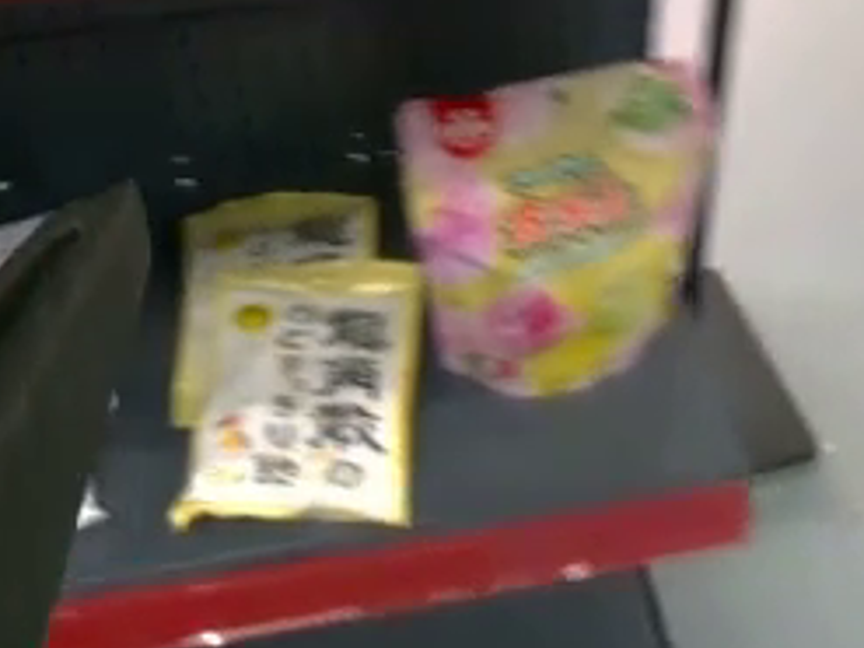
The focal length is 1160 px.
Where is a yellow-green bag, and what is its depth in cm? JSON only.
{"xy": [561, 222], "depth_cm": 65.4}
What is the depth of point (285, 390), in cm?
70.2
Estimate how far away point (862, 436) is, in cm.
140.2
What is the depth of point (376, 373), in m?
0.72
